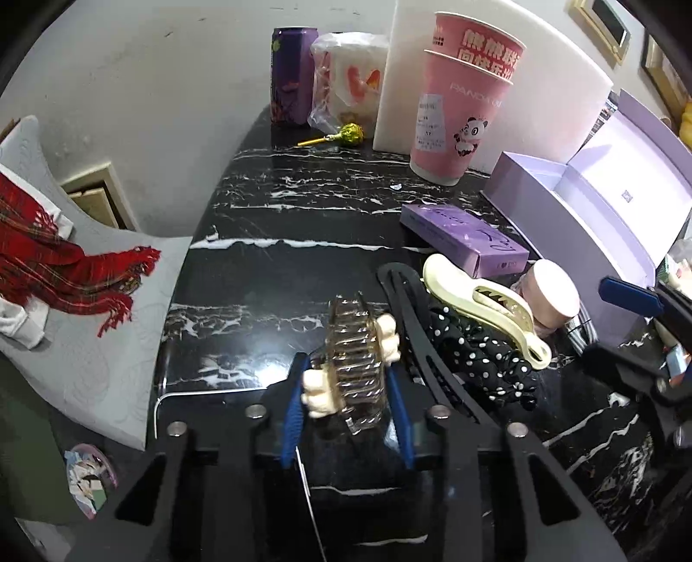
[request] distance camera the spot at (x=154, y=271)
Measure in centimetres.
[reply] about 47.5 centimetres
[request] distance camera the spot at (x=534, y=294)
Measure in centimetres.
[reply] about 14.5 centimetres
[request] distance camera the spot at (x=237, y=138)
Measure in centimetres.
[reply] about 45.2 centimetres
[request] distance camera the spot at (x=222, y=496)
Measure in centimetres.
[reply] about 4.4 centimetres
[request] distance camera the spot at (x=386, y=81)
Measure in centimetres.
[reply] about 21.1 centimetres
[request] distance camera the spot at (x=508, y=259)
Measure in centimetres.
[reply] about 13.5 centimetres
